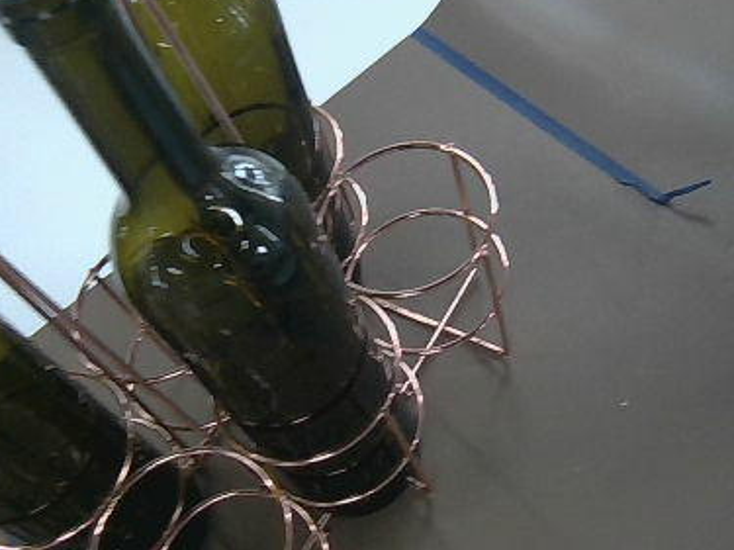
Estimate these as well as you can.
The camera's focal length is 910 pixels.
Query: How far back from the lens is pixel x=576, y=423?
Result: About 477 mm
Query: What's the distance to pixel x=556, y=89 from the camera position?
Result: About 600 mm
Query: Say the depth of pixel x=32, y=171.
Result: About 721 mm
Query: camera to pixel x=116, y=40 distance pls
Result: About 264 mm
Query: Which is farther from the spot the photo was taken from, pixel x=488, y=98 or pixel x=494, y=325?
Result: Pixel x=488, y=98
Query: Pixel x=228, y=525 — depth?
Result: About 490 mm
